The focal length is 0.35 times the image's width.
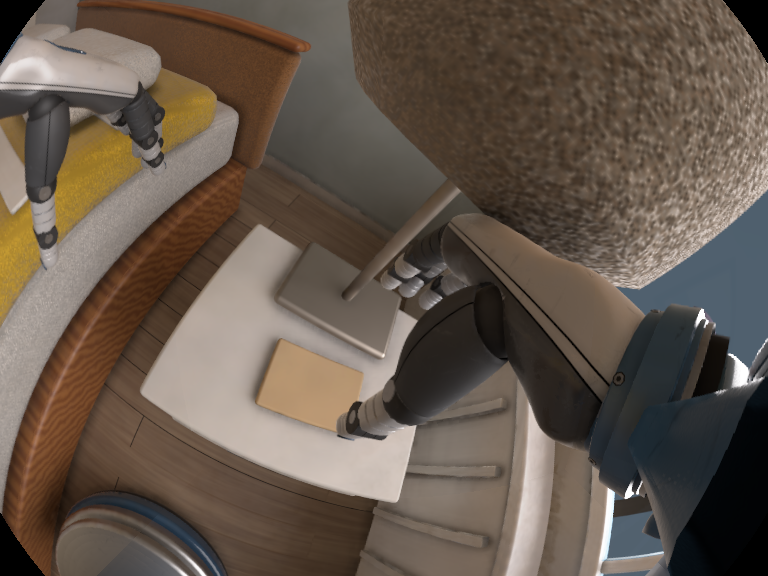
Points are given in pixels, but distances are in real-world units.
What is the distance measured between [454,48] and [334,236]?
1.45m

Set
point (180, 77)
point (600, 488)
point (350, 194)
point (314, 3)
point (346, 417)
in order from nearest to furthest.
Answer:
point (346, 417)
point (600, 488)
point (180, 77)
point (314, 3)
point (350, 194)

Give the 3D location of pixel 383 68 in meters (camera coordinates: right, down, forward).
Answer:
(0.000, -0.132, 0.124)

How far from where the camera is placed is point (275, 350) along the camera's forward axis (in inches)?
17.14

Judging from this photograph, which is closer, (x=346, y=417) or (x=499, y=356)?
(x=499, y=356)

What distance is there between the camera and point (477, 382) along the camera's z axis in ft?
0.35

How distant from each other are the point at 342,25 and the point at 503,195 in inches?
52.95

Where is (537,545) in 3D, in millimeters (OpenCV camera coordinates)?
(382, 640, 362)

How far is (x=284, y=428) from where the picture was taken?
0.39 m

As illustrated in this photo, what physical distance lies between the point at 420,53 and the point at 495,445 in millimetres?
791

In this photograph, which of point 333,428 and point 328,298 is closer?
point 333,428

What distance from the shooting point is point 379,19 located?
0.09 m

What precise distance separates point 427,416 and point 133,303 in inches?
39.92

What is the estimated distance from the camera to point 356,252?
1518 mm

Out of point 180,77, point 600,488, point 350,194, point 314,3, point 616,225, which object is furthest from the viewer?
point 350,194

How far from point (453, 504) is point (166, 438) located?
0.96 meters

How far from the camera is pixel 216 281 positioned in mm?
443

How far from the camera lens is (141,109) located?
0.413 ft

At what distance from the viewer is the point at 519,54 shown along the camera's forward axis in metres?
0.07

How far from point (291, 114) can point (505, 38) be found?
1.51 m

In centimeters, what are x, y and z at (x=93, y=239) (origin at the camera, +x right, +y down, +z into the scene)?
(-72.6, -12.1, 37.6)

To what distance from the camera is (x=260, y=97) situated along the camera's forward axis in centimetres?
73.7
